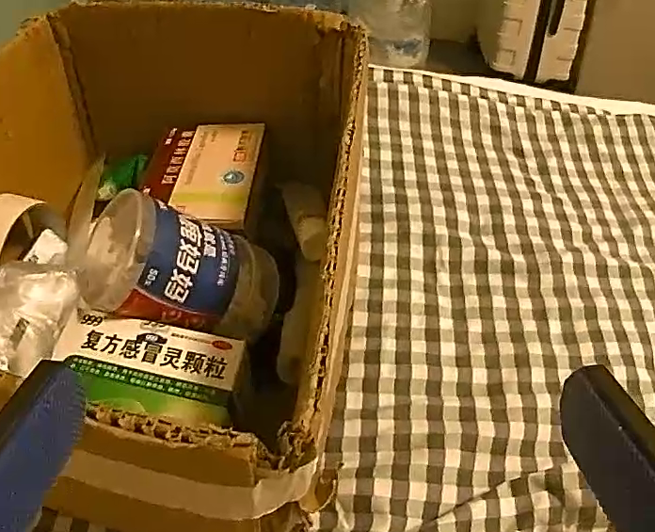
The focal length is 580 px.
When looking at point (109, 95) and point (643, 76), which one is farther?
point (643, 76)

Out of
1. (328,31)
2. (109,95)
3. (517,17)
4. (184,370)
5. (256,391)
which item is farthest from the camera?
(517,17)

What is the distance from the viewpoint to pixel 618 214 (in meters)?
0.428

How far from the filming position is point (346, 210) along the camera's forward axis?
9.01 inches

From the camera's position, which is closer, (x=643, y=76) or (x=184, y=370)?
(x=184, y=370)

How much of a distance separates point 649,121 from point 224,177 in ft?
1.295

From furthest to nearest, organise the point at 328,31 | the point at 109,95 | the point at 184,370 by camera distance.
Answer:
1. the point at 109,95
2. the point at 328,31
3. the point at 184,370

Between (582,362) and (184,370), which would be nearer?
(184,370)

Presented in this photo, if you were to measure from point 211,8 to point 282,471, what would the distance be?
0.272m

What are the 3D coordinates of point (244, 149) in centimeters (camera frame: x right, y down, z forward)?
(-5.2, -7.3, 35.8)

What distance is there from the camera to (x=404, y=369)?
336 mm

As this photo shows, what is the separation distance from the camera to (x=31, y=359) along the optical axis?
21.6 cm

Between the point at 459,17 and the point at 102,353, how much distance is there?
1981 mm

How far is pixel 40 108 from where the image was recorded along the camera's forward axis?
0.335 meters

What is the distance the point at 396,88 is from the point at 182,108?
208 millimetres

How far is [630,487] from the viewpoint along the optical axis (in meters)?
0.081

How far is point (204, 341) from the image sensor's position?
0.246 m

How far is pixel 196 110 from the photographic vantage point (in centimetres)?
37.5

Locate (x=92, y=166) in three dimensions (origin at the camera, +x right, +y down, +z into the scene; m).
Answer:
(-0.177, -0.072, 0.409)

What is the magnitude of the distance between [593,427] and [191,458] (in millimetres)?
108

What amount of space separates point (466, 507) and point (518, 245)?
19.8cm

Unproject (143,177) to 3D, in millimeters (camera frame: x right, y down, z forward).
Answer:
(-114, -53, 346)

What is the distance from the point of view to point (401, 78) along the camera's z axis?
507 mm
